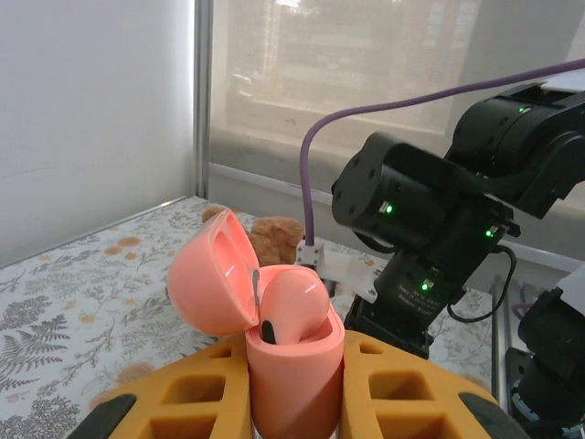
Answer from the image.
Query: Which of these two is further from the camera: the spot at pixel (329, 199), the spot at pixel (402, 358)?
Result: The spot at pixel (329, 199).
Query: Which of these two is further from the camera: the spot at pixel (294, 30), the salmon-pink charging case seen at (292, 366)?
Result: The spot at pixel (294, 30).
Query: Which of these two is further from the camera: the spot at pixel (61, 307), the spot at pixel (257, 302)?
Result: The spot at pixel (61, 307).
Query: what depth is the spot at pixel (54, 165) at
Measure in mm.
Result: About 648 millimetres.
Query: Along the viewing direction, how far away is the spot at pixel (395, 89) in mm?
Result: About 734 millimetres.
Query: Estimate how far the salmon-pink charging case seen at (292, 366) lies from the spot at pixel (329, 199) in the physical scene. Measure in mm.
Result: About 813 millimetres.
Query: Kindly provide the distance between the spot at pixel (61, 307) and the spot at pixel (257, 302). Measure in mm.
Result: About 527 millimetres.
